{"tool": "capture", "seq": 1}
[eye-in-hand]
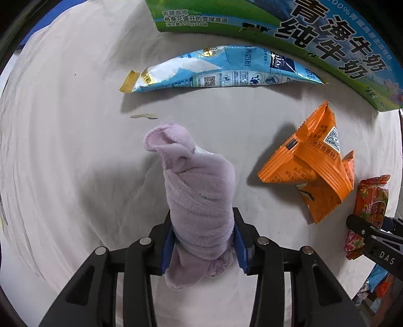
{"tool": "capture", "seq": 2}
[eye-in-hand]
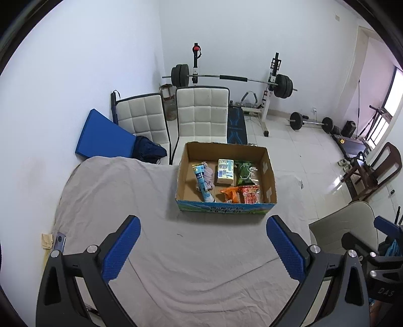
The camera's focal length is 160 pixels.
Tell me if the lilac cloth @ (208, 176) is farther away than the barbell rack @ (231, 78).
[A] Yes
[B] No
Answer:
B
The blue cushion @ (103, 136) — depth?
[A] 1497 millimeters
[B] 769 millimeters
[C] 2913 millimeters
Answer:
B
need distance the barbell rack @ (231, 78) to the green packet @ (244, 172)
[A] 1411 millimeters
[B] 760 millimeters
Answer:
A
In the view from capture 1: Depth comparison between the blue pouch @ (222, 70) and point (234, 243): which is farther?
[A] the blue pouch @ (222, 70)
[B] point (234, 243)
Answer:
A
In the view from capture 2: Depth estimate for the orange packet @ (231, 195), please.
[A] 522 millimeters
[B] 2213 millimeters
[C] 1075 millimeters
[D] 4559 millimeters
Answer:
A
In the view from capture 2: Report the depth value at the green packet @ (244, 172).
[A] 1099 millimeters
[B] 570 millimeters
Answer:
B
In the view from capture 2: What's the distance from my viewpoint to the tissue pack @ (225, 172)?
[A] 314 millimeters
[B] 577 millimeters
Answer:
B
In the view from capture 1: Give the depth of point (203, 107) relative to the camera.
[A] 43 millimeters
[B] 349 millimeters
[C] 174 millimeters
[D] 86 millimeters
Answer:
C
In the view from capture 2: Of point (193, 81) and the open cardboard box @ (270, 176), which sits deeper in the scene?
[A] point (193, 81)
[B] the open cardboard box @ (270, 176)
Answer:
A
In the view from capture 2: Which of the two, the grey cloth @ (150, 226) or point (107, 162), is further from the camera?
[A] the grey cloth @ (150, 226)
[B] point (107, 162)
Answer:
B
